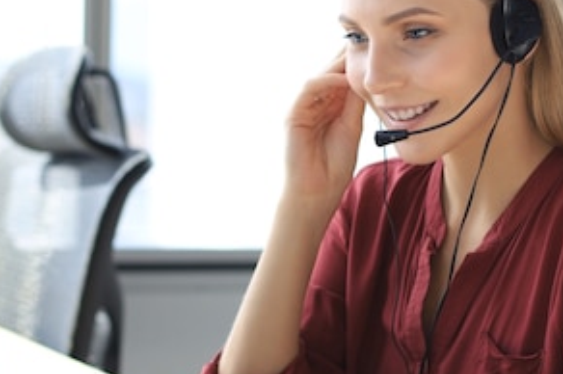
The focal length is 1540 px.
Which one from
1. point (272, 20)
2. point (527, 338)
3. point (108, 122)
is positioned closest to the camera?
point (527, 338)

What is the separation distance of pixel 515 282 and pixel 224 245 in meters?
2.08

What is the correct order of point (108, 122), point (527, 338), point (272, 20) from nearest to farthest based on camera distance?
point (527, 338) < point (108, 122) < point (272, 20)

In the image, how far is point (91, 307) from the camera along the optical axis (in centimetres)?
239

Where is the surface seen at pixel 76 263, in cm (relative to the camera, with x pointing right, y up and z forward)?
(-32, -12, 243)

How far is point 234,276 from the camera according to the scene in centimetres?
353

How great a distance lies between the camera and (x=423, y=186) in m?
1.70

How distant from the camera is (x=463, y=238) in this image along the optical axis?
5.26 ft

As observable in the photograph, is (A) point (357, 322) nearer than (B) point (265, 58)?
Yes

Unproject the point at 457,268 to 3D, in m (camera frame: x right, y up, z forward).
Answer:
(0.18, -0.08, 1.56)

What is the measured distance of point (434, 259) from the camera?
1610 mm

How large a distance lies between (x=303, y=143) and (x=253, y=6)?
1954 millimetres

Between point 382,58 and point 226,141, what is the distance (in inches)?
81.8

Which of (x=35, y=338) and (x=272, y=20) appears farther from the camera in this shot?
(x=272, y=20)

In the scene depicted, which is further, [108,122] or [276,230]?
[108,122]

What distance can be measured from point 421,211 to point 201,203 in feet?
6.37

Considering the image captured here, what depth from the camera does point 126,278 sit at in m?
3.41

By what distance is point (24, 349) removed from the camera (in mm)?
2269

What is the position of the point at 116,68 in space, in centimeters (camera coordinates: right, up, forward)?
(-37, 27, 350)

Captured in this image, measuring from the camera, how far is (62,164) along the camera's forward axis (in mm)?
2649

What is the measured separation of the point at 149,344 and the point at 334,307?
1797mm

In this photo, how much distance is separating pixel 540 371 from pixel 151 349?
79.5 inches

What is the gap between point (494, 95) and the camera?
1561 mm
